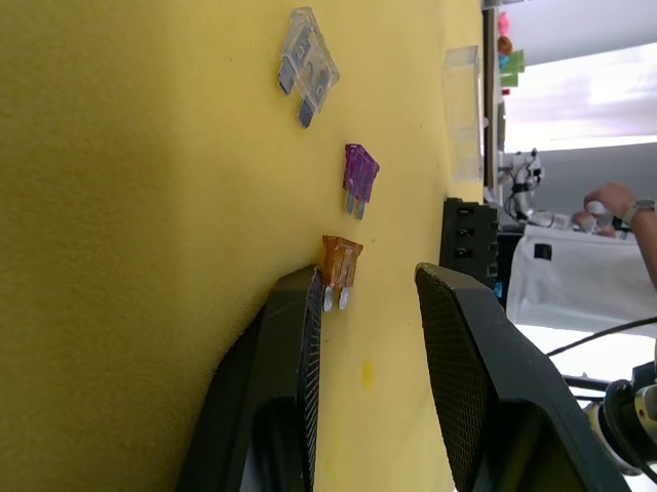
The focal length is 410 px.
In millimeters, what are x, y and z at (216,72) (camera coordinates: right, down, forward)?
(-20, -29, 70)

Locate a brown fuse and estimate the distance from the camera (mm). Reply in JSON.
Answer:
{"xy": [339, 269], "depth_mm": 106}

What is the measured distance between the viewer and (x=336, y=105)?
115 mm

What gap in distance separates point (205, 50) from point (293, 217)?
3.9 cm

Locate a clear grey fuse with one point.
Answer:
(305, 59)

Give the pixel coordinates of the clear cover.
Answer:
(462, 108)

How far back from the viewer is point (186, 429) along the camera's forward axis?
6.5cm

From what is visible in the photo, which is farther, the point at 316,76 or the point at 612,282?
the point at 612,282

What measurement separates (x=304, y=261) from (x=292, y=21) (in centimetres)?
5.5

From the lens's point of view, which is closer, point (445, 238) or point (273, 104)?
point (273, 104)

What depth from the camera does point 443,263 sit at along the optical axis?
24.8 centimetres

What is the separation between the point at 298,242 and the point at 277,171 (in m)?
0.018

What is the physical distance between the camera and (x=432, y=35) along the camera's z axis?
229mm

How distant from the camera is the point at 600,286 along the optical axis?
3.251ft

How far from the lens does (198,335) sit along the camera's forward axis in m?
0.067

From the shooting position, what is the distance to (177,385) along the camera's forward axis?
0.208ft

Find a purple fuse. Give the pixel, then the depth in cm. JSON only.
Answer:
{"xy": [359, 176], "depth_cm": 12.1}

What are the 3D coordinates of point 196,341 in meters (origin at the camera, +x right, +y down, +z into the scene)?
(-0.022, 0.017, 0.067)

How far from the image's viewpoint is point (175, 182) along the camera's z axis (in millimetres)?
63

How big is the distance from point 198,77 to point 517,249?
3.805ft

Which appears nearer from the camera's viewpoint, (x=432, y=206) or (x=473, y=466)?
(x=473, y=466)
